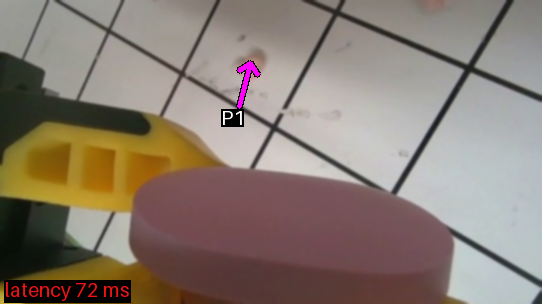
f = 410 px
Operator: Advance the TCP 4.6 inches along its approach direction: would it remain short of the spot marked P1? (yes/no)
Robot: yes
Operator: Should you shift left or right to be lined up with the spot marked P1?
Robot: right
